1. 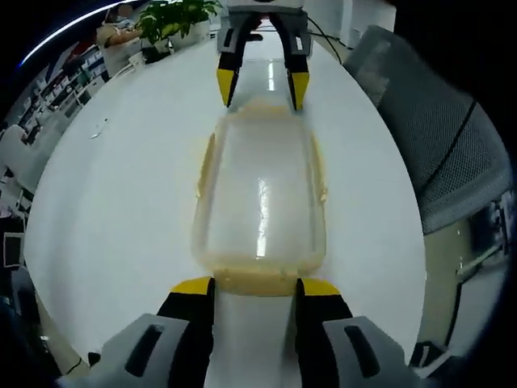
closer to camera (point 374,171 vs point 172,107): point 374,171
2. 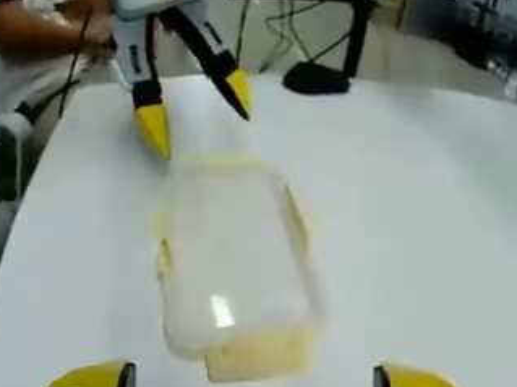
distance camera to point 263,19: 33.1 inches
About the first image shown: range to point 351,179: 6.1 inches
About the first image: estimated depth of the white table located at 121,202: 6.4 inches
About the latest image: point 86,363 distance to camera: 6.9 inches
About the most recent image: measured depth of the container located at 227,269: 9.4 inches
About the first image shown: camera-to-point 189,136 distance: 7.6 inches
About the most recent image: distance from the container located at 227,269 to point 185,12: 8.6 inches
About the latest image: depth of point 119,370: 3.7 inches
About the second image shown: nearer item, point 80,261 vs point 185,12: point 80,261
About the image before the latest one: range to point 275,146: 7.0 inches
